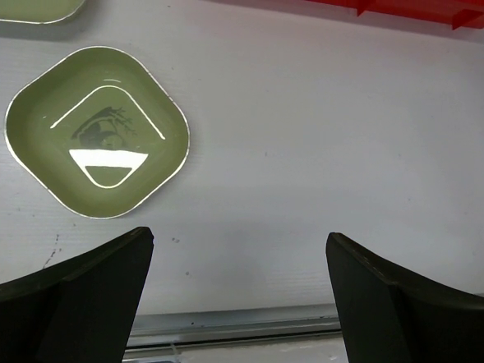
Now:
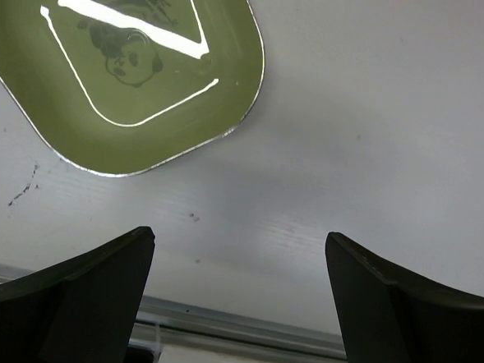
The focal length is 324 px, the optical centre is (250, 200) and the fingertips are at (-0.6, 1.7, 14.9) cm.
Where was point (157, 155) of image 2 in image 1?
[136, 200]
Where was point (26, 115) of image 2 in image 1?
[50, 192]
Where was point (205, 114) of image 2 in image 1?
[162, 166]
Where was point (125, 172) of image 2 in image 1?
[116, 214]
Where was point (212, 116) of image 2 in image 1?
[166, 166]
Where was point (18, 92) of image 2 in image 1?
[44, 180]
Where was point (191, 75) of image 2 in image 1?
[147, 146]
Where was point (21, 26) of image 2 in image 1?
[38, 146]
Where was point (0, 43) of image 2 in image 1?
[28, 157]
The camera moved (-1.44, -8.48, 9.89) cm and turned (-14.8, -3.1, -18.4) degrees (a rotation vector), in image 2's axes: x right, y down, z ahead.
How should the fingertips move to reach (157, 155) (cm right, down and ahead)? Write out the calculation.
Match in image 1: (136, 200)
Lens distortion: small
Without the rotation = (136, 200) rotated by (14.8, 3.1, 18.4) degrees = (170, 82)
Disparity in y = 82 − 155 = -73 px
Pixels from centre = 82 − 200 = -118 px
Depth = (focal length × move down − pixels from centre × move ahead) / disparity = (324 × (-8.48) − (-118) × 9.89) / (-73) = (-2747.52 − (-1167.02)) / (-73) = -1580.5 / (-73) = 21.7 cm
Right of the camera = (x − centre x) × depth / focal length = (157 − 250) × 21.7 / 324 = -6.2 cm
Down from the camera = (y − centre y) × depth / focal length = (155 − 200) × 21.7 / 324 = -3.0 cm
From the fingertips = (right, down, depth) − fingertips = (-6.2, -3.0, 21.7) − (-0.6, 1.7, 14.9) = (-5.6, -4.7, 6.8) cm
Would the fingertips close on that exact spot? no
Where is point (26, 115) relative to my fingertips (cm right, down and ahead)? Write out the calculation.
Match in image 1: (50, 192)
Lens distortion: small
Without the rotation = (50, 192) rotated by (14.8, 3.1, 18.4) degrees = (88, 45)
Disparity in y = 45 − 115 = -70 px
Pixels from centre = 45 − 200 = -155 px
Depth = (focal length × move down − pixels from centre × move ahead) / disparity = (324 × (-8.48) − (-155) × 9.89) / (-70) = (-2747.52 − (-1532.95)) / (-70) = -1214.57 / (-70) = 17.4 cm
Right of the camera ≈ -12.2 cm
Down from the camera ≈ -4.6 cm
From the fingertips = (right, down, depth) − fingertips = (-12.2, -4.6, 17.4) − (-0.6, 1.7, 14.9) = (-11.6, -6.3, 2.5) cm
Would the fingertips close on that exact spot? no
